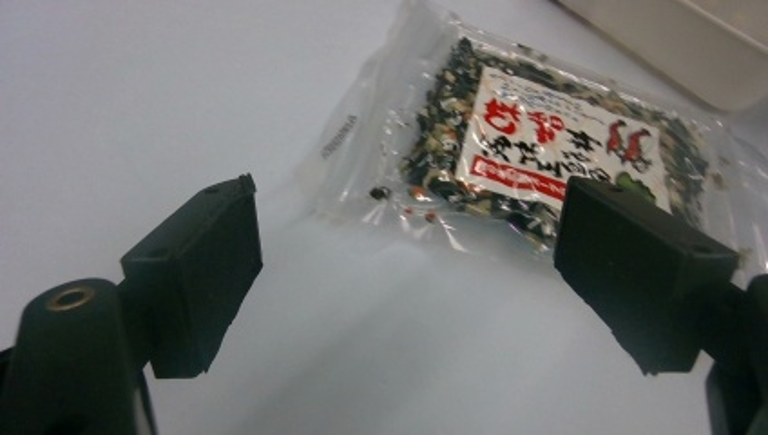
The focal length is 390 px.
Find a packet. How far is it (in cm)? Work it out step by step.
Position in the image: (470, 122)
Edges: (344, 99), (741, 209)
Span in pixels = sqrt((741 - 344)^2 + (209 - 99)^2) = 412 px
True span ≈ 24.6 cm
Depth = focal length * true span / span in pixels = 390 * 24.6 / 412 = 23.3 cm
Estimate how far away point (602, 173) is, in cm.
21.7
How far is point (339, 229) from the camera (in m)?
0.19
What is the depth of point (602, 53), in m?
0.31
